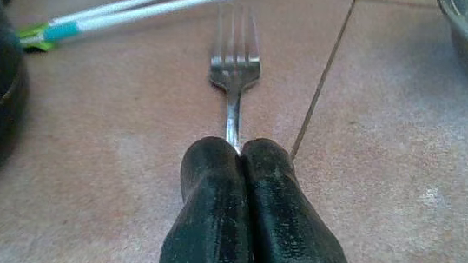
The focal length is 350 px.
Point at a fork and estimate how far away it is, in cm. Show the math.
Location: (234, 59)
Endpoints: (210, 78), (258, 78)
Apparent size = 258 - 210 = 48 px
Real size: about 2.3 cm
Depth = focal length * real size / apparent size = 350 * 2.3 / 48 = 16.8 cm
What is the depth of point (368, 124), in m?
0.14
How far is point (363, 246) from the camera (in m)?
0.10
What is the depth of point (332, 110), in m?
0.14
